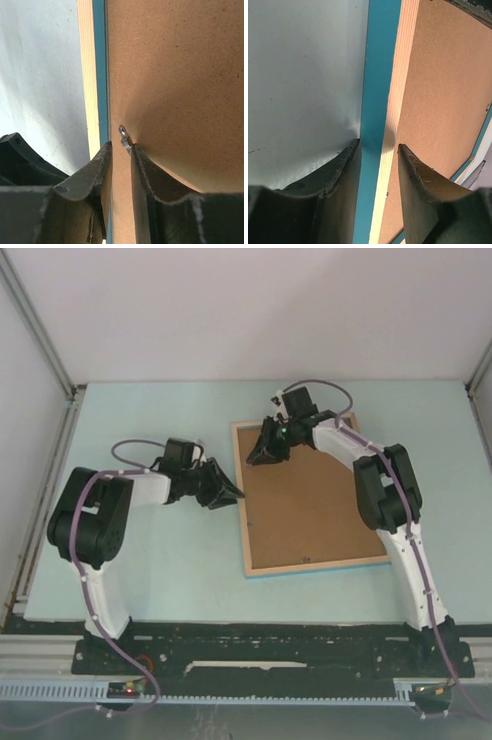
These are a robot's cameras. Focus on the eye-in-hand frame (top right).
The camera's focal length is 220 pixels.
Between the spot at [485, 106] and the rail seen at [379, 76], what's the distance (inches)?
13.8 in
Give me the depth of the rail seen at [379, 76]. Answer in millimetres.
123 mm
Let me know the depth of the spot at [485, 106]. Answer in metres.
0.400 m
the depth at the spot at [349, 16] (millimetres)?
104 mm
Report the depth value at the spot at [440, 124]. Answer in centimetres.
25.5 cm
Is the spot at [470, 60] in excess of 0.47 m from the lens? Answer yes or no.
no
